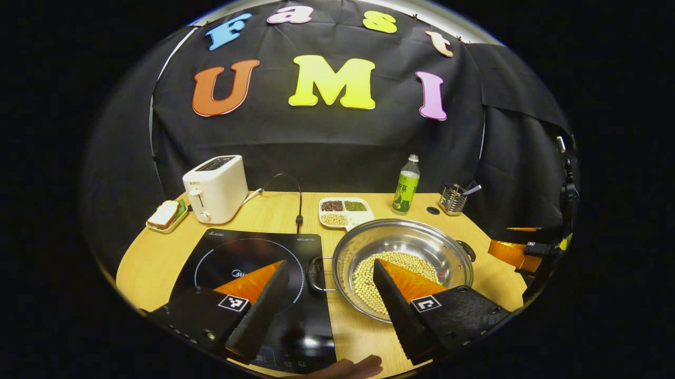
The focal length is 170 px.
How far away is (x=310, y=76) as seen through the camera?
494mm

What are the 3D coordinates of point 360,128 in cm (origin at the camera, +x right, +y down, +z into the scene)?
(9.8, -28.5, 61.5)

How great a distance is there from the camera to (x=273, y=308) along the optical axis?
3.29 inches

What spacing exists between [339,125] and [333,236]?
0.466 metres

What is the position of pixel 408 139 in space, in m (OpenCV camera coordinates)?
(0.320, -0.258, 0.652)

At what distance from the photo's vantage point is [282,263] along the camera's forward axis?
0.431 feet

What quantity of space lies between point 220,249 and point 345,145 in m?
0.575

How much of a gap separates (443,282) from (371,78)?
772mm

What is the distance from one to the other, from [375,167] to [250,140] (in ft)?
1.743

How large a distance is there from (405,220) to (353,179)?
1.347 feet

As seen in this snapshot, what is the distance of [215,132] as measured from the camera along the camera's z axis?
20.55 inches

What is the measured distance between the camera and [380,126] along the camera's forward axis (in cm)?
61.7

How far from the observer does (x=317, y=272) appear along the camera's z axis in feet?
0.807

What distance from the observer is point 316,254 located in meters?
0.294

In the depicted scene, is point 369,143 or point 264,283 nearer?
point 264,283

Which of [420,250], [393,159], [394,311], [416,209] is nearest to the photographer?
[394,311]

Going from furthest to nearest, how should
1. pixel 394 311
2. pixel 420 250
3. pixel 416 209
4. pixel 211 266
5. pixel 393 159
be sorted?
pixel 393 159 > pixel 416 209 > pixel 420 250 > pixel 211 266 > pixel 394 311

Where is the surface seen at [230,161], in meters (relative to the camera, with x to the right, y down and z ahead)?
(-0.305, -0.099, 0.417)

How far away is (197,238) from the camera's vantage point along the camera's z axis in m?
0.297

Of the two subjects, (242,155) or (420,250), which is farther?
(242,155)

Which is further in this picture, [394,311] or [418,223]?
[418,223]

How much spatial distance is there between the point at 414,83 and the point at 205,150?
96.3cm

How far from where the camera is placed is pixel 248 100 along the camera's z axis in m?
0.496
